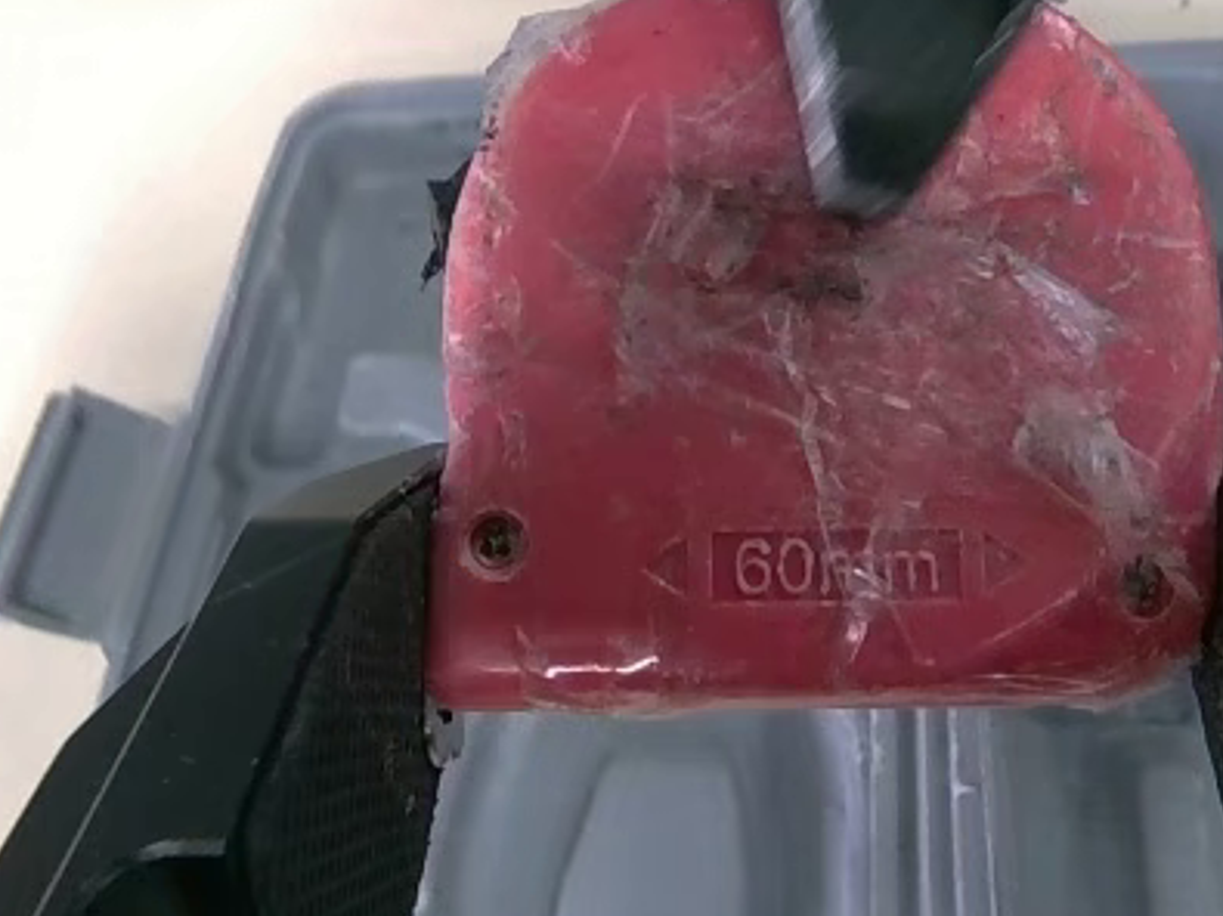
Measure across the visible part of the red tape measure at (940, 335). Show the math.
Physical size: about 5.8 cm
Edges: (444, 335), (1221, 335)
Apparent size = 1221 - 444 = 777 px
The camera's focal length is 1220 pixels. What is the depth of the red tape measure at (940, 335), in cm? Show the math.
Depth = focal length * physical size / apparent size = 1220 * 5.8 / 777 = 9.1 cm
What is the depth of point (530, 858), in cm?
17.5
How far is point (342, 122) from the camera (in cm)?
24.3
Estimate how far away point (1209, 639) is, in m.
0.093
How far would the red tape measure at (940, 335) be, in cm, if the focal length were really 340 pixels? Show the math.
Depth = focal length * physical size / apparent size = 340 * 5.8 / 777 = 2.5 cm
